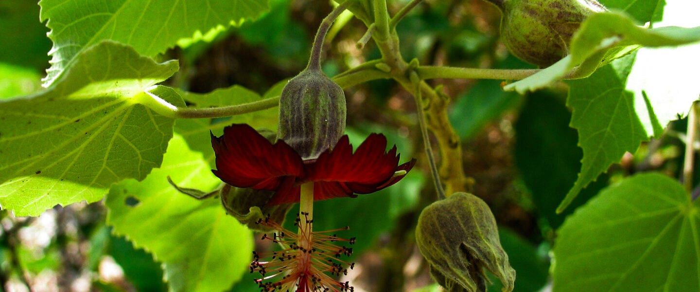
Measured from the camera, is the hairy stem at pixel column 432, row 116 farther than the dark red flower at pixel column 295, row 172?
Options: Yes | No
Yes

Estimate the distance between the camera and the green stem at pixel column 255, row 105.
Options: 0.418 metres | 0.207 metres | 1.698 metres | 0.842 metres
0.207 metres

dist the hairy stem at pixel column 432, row 116 to the dark red flower at pixel column 295, row 172?
Options: 0.118 metres | 0.072 metres | 0.044 metres | 0.194 metres
0.072 metres

Depth of the green leaf at pixel column 603, row 121 from the viewer?
Options: 0.331 metres | 0.231 metres
0.231 metres

how far away is the twig at pixel column 426, row 135 from the camera in this shot
Options: 0.225 metres | 0.416 metres
0.225 metres

The point at column 142, row 6 — depth?
Options: 0.168 metres | 0.241 metres
0.241 metres

How far is the point at column 620, row 110 from me, looking through this camera?
Options: 0.747 metres | 0.126 metres | 0.413 metres | 0.229 metres
0.229 metres

From the camera, how far is the point at column 667, row 11?
Options: 0.225 metres | 0.139 metres
0.225 metres

